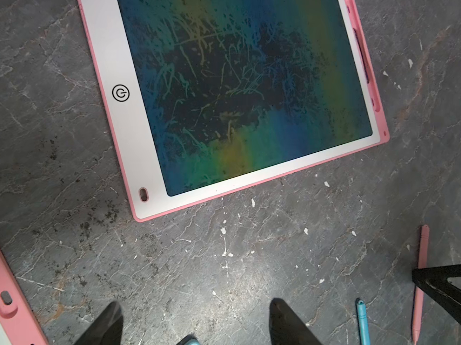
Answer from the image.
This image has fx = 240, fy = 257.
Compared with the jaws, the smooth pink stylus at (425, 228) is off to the right.
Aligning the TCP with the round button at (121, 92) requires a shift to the left.
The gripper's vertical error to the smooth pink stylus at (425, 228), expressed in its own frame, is 7 cm down.
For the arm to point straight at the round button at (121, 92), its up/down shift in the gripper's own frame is 7 cm up.
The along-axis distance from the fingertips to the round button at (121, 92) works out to 13 cm.
